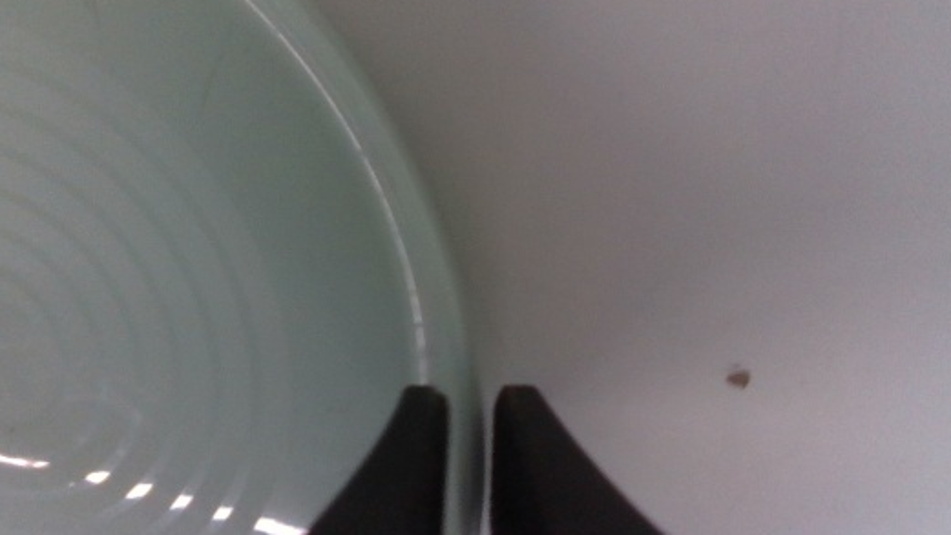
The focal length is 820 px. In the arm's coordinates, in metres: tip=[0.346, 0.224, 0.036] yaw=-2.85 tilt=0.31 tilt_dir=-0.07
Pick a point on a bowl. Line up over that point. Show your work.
Bowl: at (115, 229)
Going straight down, the gripper lands at: (511, 365)
Error right in the picture ~ -0.064 m
Error up in the picture ~ 0.024 m
Picture right, in the arm's axes = (cos(yaw), sin(yaw)) = (cos(-2.85), sin(-2.85)) = (-0.958, -0.287)
Picture up, in the arm's axes = (-sin(yaw), cos(yaw)) = (0.287, -0.958)
Move = error right * picture right + error up * picture up = -0.064 * (-0.958, -0.287) + 0.024 * (0.287, -0.958) = (0.068, -0.005) m
New position = tip + move = (0.346, 0.224) + (0.068, -0.005) = (0.414, 0.219) m
Distance to move = sqrt(0.068**2 + (-0.005)**2) = 0.068 m
Lined up before moving (within 0.02 m)? 0.068 >= 0.02, so no
